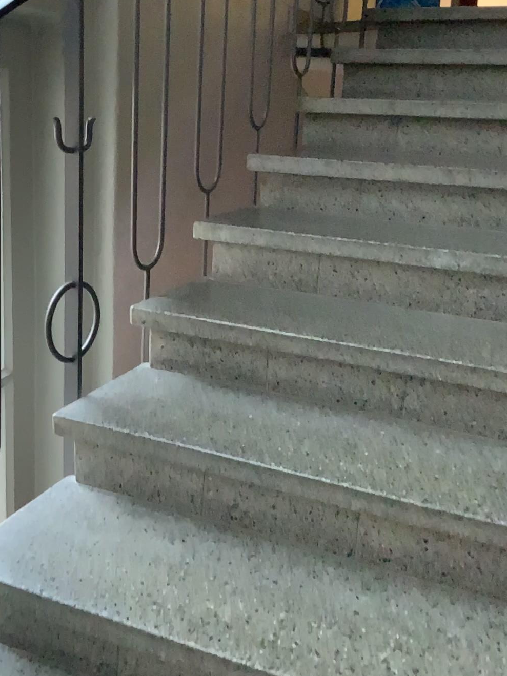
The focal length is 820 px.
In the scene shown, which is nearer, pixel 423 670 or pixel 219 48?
pixel 423 670

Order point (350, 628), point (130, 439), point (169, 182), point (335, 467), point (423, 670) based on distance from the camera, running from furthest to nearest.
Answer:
1. point (169, 182)
2. point (130, 439)
3. point (335, 467)
4. point (350, 628)
5. point (423, 670)

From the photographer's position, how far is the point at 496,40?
2.66m

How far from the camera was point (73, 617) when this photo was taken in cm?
139

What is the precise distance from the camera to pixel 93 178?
90.0 inches

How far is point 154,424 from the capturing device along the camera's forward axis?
170cm

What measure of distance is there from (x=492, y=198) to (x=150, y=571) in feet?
4.36

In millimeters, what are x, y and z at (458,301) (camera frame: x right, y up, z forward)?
(476, 86, 1938)

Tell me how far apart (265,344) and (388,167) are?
74 cm

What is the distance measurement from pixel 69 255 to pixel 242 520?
41.7 inches

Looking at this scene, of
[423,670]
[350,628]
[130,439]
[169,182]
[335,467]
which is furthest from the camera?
[169,182]

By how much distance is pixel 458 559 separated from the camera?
1.45m

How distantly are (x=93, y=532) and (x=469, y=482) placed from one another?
2.29 feet

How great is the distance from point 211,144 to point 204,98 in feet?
0.43

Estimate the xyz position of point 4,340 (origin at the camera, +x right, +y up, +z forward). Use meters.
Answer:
(-0.50, -0.01, 1.62)

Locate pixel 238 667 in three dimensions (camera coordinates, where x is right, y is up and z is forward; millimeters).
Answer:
(-23, -495, 1276)

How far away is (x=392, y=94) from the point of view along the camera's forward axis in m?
2.68

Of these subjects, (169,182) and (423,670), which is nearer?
(423,670)

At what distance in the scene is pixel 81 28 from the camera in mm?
2170

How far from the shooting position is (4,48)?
7.04ft

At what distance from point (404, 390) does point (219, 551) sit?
51 centimetres

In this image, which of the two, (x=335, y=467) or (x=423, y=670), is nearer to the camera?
(x=423, y=670)

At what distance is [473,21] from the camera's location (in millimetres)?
2780
